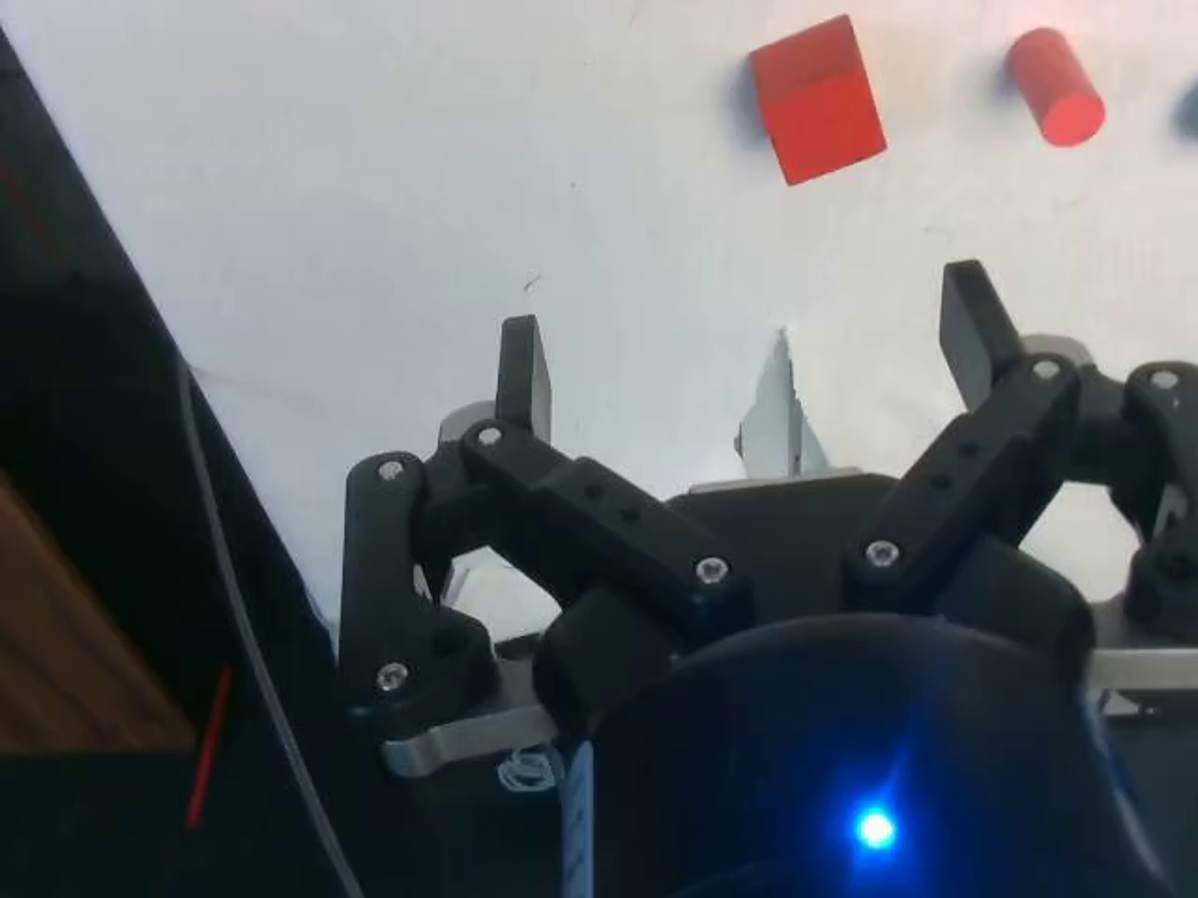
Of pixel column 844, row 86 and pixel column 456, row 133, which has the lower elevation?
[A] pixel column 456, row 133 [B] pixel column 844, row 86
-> A
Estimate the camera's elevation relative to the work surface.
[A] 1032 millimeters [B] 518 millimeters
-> B
